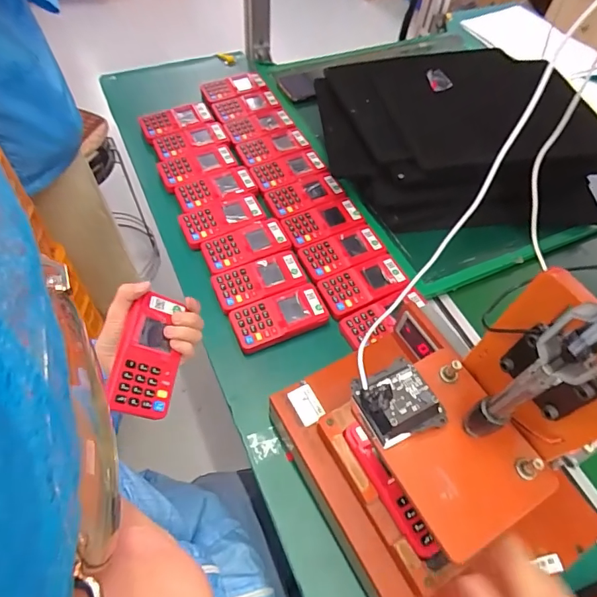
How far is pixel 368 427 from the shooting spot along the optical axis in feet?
1.144

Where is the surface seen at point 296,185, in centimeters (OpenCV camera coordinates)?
(-0.4, -17.8, 68.8)

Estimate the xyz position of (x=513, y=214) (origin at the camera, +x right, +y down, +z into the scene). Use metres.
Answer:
(0.326, -0.128, 0.662)

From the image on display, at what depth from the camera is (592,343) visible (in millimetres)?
223

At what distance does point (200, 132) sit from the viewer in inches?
28.01

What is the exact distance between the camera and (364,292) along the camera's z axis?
1.948ft

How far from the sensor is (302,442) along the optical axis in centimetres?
44.7

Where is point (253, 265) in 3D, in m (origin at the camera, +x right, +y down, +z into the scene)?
(-0.063, -0.046, 0.604)

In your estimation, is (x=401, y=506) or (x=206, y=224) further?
(x=206, y=224)

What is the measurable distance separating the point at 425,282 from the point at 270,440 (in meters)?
0.303

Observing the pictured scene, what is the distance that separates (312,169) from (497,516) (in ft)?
1.813

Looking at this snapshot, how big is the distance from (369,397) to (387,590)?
0.184 m

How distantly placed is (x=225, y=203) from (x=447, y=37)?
70.5cm

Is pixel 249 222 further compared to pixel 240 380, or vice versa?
pixel 249 222

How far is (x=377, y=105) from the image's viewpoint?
0.768 metres

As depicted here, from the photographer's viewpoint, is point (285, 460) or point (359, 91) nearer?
point (285, 460)

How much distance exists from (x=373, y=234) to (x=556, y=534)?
41.5cm

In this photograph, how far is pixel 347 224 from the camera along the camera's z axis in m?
0.660

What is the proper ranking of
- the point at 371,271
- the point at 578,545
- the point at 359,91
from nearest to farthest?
the point at 578,545, the point at 371,271, the point at 359,91

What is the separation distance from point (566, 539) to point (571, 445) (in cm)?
15.0

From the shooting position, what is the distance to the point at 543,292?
28.9cm

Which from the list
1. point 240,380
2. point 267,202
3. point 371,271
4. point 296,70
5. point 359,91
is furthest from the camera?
point 296,70

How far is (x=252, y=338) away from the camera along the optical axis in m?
0.547
